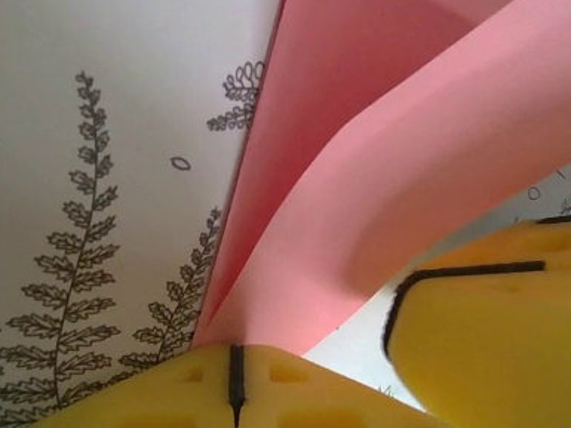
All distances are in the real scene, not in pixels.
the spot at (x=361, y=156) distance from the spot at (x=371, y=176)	0.5 cm
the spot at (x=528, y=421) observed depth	7.8 cm
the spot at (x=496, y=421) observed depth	8.0 cm
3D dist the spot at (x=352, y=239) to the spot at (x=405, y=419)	3.8 cm
